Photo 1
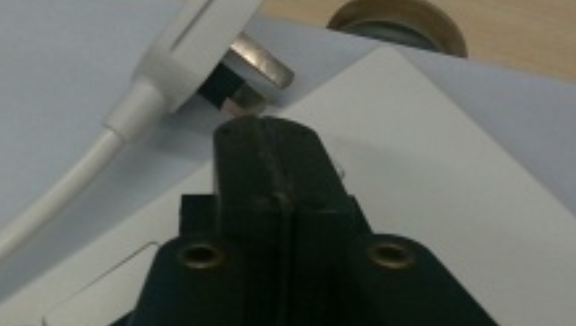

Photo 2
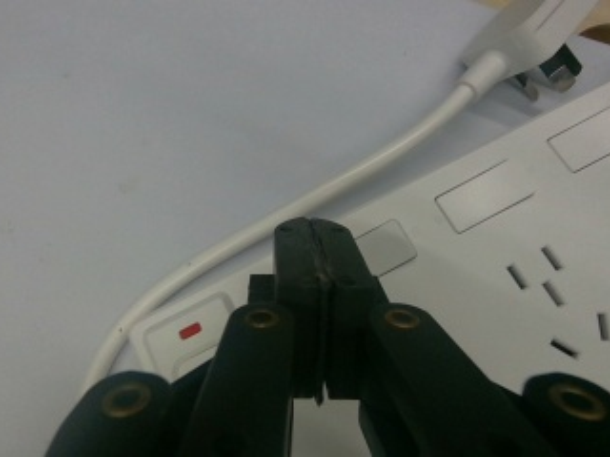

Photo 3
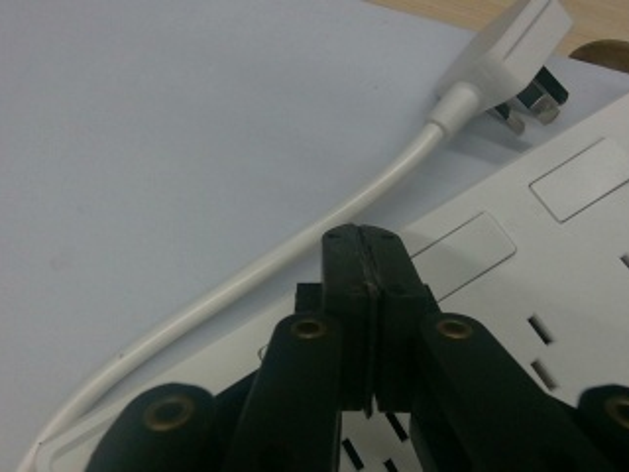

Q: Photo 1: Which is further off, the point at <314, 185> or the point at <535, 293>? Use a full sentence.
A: Out of the point at <314, 185> and the point at <535, 293>, the one further from the camera is the point at <535, 293>.
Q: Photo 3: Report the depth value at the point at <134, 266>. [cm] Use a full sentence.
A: From where the picture was taken, the point at <134, 266> is about 14.7 centimeters away.
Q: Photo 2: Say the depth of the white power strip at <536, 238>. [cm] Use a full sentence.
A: The estimated depth of the white power strip at <536, 238> from the camera is 13.4 centimeters.
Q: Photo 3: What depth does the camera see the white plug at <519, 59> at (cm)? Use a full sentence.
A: The depth of the white plug at <519, 59> is 12.2 centimeters.
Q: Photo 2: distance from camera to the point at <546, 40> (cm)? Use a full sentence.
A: Along the camera's viewing axis, the point at <546, 40> is 14.4 centimeters out.
